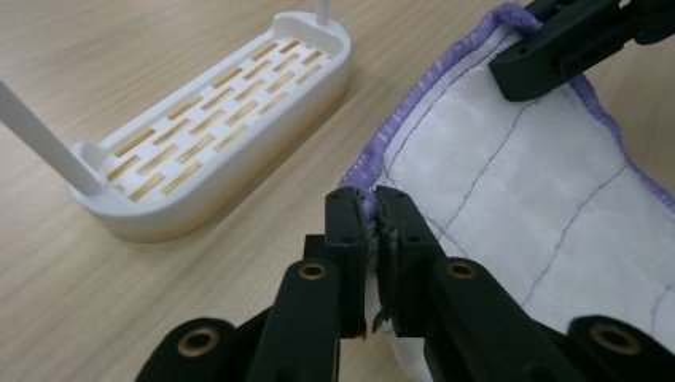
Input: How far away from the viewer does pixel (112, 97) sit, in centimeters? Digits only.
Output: 20.4
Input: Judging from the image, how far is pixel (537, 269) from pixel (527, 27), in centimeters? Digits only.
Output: 8.7
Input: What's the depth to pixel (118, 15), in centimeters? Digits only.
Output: 25.3
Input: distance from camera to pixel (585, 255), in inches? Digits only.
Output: 5.1
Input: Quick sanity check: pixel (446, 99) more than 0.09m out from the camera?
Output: Yep.
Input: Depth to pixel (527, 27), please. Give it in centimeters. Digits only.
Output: 12.4
